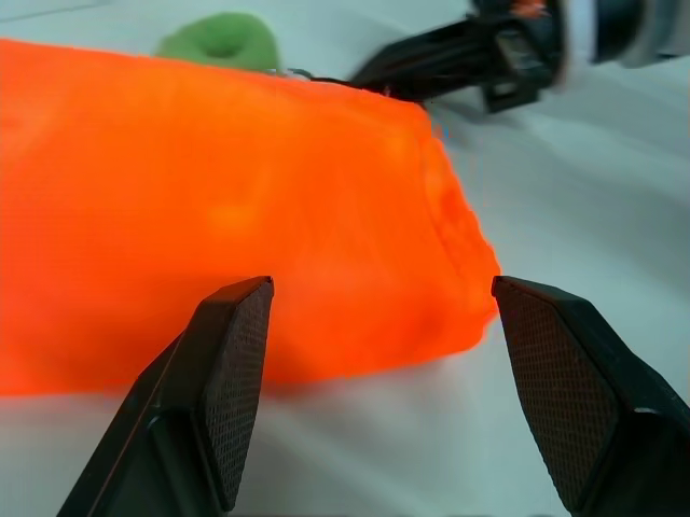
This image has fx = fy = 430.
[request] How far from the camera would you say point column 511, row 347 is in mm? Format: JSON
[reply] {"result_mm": 94}
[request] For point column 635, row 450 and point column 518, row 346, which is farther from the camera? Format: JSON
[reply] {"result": "point column 518, row 346"}
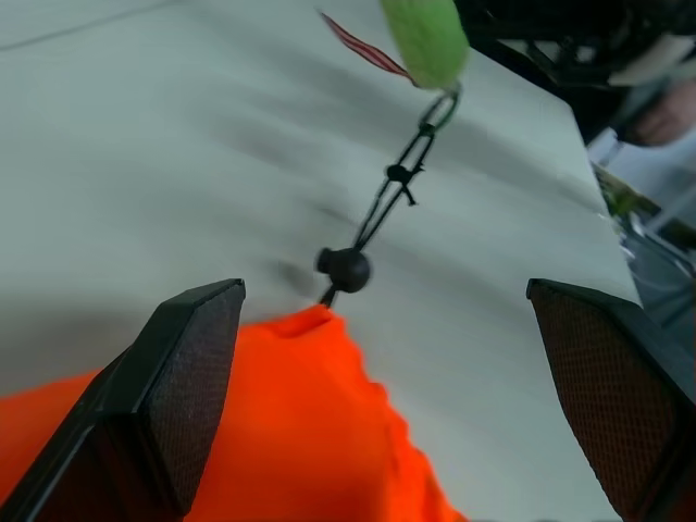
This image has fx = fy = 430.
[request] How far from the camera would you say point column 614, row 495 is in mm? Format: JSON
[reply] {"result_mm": 69}
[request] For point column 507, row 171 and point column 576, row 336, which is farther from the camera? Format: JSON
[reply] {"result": "point column 507, row 171"}
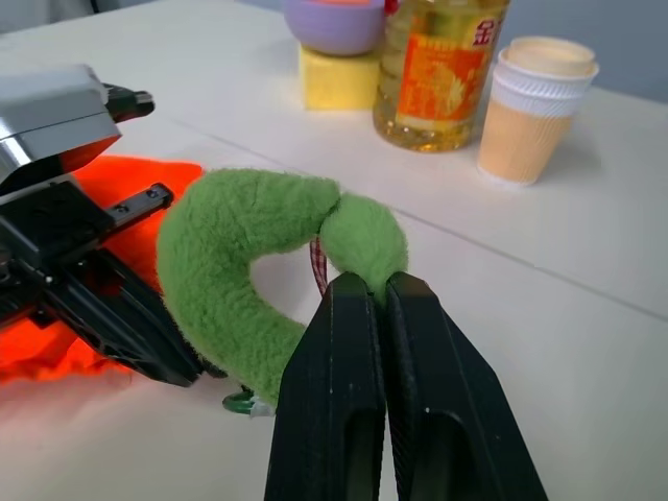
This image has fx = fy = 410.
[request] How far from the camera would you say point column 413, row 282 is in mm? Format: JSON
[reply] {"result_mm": 88}
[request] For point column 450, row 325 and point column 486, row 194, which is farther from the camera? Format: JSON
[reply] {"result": "point column 486, row 194"}
